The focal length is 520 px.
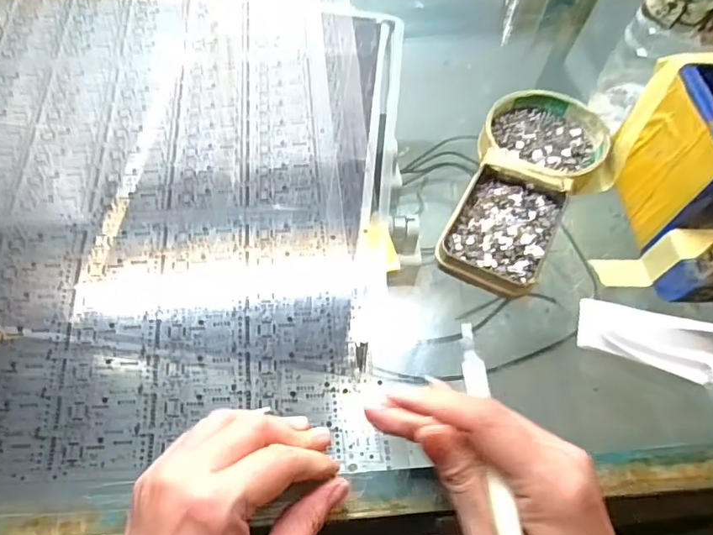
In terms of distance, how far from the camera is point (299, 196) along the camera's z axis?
1.158 ft

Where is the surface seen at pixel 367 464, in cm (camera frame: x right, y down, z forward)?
(0.4, 10.5, 26.8)

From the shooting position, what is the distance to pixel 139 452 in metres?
0.258

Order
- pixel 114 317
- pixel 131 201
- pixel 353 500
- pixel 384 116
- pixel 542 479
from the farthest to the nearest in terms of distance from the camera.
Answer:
pixel 384 116, pixel 131 201, pixel 114 317, pixel 353 500, pixel 542 479

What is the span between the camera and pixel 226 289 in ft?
1.005

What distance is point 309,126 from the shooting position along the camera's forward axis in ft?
1.300

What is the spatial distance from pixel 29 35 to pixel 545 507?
51.0 centimetres

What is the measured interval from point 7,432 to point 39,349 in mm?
48

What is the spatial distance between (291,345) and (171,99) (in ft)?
0.755

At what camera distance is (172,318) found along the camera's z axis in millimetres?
294

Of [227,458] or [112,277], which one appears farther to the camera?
[112,277]

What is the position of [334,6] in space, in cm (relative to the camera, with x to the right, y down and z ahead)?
(-2.4, -22.7, 48.3)

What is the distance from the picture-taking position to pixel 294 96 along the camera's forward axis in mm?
415

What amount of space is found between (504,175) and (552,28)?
598mm

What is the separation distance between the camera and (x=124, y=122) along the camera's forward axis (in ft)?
1.251

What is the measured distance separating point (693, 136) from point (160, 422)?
339 mm

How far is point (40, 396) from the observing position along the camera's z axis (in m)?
0.264

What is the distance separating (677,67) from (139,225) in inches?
13.35

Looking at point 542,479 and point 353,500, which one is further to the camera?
point 353,500

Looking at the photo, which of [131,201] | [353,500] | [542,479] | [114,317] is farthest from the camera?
[131,201]

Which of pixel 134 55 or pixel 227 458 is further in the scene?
pixel 134 55

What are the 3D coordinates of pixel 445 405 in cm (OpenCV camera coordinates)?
(3.7, 6.0, 22.6)

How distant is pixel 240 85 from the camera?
0.416 metres
